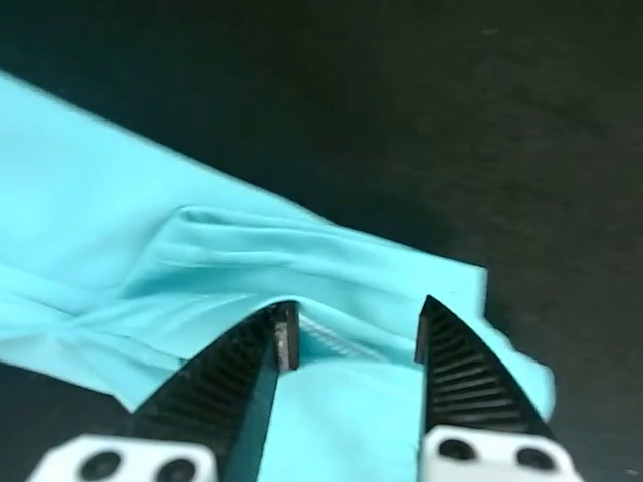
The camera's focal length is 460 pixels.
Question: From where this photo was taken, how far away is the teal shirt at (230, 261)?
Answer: approx. 15.6 centimeters

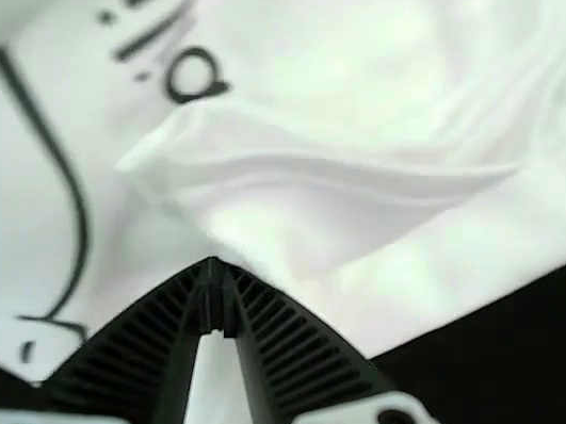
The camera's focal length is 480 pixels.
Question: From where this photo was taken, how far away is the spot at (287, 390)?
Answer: approx. 9.3 centimeters

